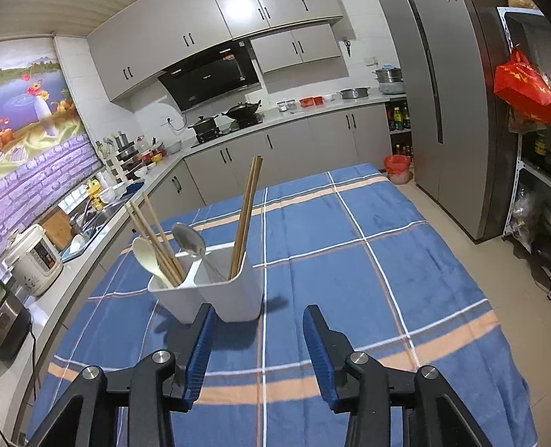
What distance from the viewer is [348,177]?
25.20 inches

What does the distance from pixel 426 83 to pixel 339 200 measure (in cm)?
143.2

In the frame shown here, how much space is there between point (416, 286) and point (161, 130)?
290.5cm

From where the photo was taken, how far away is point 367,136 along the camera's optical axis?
212.2cm

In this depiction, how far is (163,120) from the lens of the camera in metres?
2.43

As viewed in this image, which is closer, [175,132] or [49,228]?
[49,228]

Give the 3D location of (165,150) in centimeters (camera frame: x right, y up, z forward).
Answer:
(-120.7, 83.8, 245.7)

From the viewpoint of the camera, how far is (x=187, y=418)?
0.22 meters

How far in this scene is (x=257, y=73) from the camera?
87.61 inches

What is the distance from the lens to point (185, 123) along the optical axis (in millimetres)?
2479

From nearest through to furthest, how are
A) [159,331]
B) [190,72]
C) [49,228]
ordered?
[159,331]
[49,228]
[190,72]

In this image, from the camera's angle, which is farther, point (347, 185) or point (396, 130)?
point (396, 130)

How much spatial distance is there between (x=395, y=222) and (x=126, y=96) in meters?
2.90

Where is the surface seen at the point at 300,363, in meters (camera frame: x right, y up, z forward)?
(0.033, -0.169, 0.261)

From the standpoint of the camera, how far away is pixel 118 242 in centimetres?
106.2

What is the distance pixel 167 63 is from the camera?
1.80 meters

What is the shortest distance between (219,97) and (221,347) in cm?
262.6

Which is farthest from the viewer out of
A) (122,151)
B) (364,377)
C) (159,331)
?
(122,151)

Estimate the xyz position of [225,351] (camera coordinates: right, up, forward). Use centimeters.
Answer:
(-6.7, -17.7, 30.3)

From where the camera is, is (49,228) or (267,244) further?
(49,228)

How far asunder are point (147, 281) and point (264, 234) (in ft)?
0.95

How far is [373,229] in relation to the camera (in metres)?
0.43

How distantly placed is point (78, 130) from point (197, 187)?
1.30 meters
